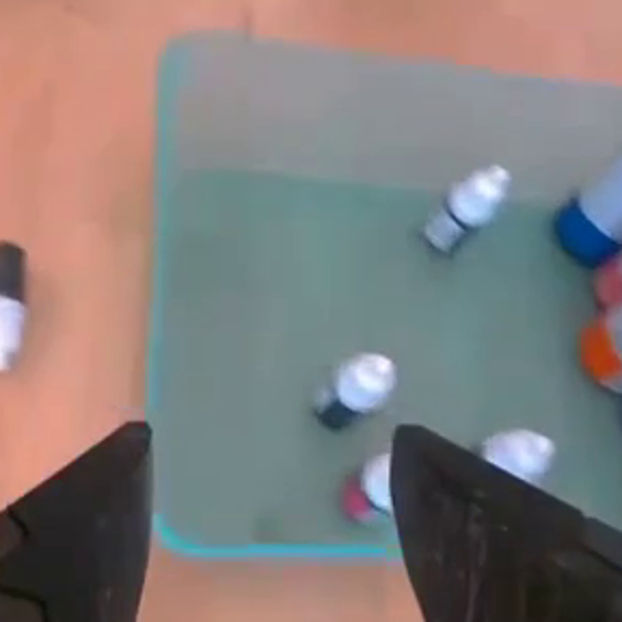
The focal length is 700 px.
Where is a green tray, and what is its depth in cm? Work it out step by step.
Position in the image: (316, 143)
Opposite edges: (154, 293), (592, 310)
Size in pixels = √((592 - 154)² + (310 - 293)²) = 438 px
Actual size ≈ 19.9 cm
Distance from the camera = focal length × actual size / size in pixels = 700 × 19.9 / 438 = 31.8 cm
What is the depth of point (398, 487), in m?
0.105
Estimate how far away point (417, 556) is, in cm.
9.6
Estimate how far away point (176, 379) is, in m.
0.272
